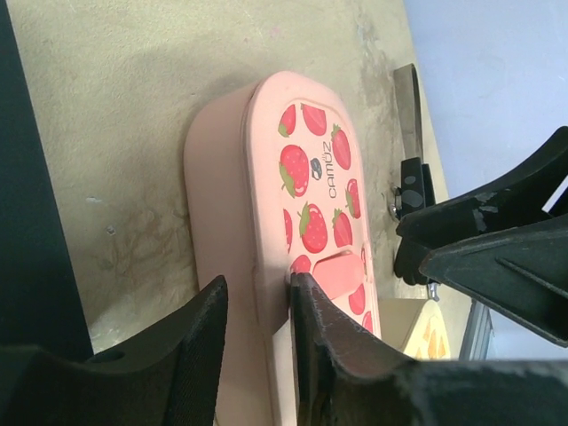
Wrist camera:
### Is point (475, 80) out past 94 centimetres from the camera? Yes or no?
No.

### How far off is point (75, 83) from whoever took this picture?
14.5 centimetres.

### Is point (346, 236) less than 10 centimetres out from the lens? Yes or no?
No.

### Need depth of point (509, 57) from the camera.
48.2 centimetres.

### how far between point (475, 80) and point (75, 83)
51.9 centimetres.

### What's the depth of point (234, 143) in this frame?
14.8 centimetres.

### is the camera less than 6 centimetres away from point (67, 106)
Yes or no?
No.

